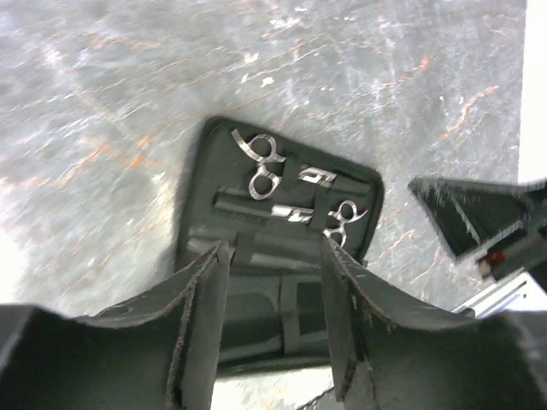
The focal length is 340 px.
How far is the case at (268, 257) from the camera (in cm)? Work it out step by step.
Physical size ≈ 20.5 cm
Endpoints: (238, 371), (298, 144)
Apparent size = √((298 - 238)² + (371 - 144)²) = 235 px
Depth = focal length × physical size / apparent size = 340 × 20.5 / 235 = 29.7 cm
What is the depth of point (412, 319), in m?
0.065
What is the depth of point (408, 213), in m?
0.434
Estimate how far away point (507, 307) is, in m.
0.635
